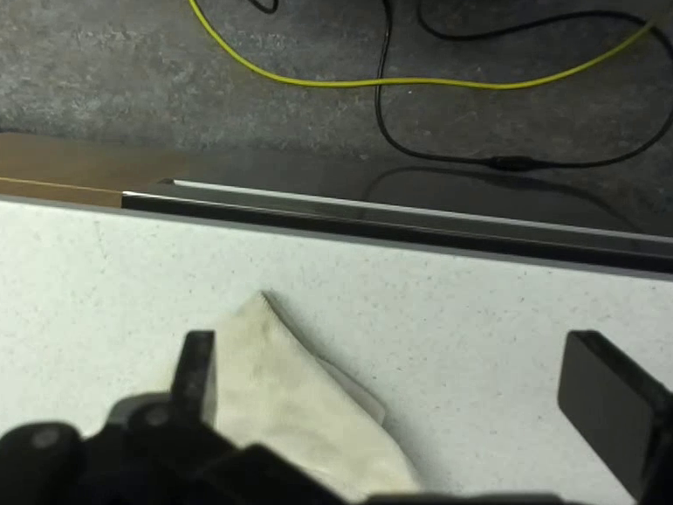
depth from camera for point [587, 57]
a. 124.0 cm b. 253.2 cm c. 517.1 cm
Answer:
a
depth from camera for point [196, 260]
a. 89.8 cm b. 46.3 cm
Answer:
b
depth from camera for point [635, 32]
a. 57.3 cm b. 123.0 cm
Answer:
b
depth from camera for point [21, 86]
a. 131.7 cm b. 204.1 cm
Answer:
a
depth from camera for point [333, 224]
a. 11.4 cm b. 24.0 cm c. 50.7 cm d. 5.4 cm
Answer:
c
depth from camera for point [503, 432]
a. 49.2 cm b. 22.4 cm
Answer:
a
